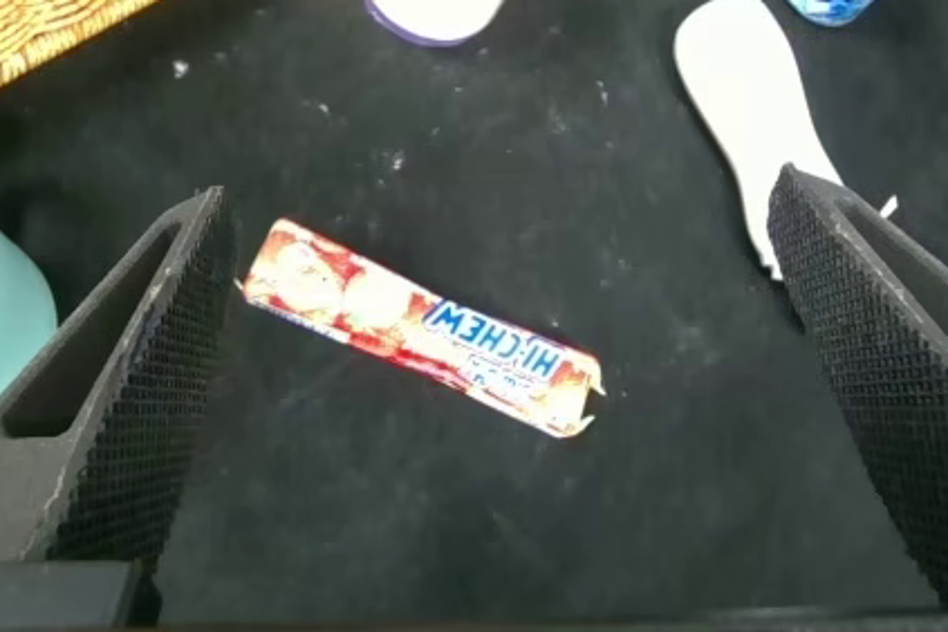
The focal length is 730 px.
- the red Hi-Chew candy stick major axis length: 12 cm
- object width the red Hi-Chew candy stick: 3 cm
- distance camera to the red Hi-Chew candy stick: 25 cm
